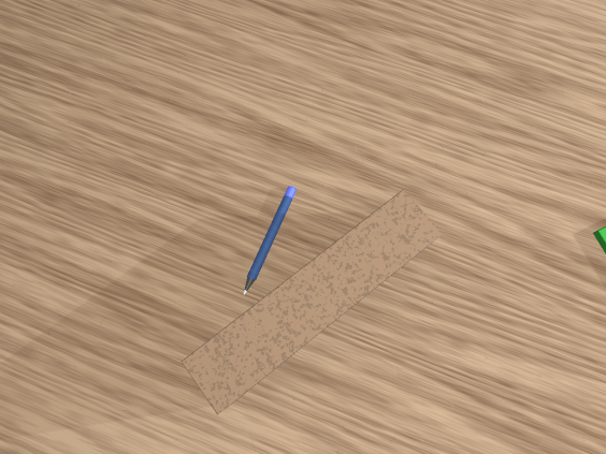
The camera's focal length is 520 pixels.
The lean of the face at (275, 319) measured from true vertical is 90°.
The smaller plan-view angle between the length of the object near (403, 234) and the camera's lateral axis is 38°.
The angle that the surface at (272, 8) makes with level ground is 0°.
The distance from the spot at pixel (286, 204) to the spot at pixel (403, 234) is 0.12 metres.
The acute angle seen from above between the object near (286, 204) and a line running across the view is 67°.
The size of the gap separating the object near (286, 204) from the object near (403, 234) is 0.02 metres.
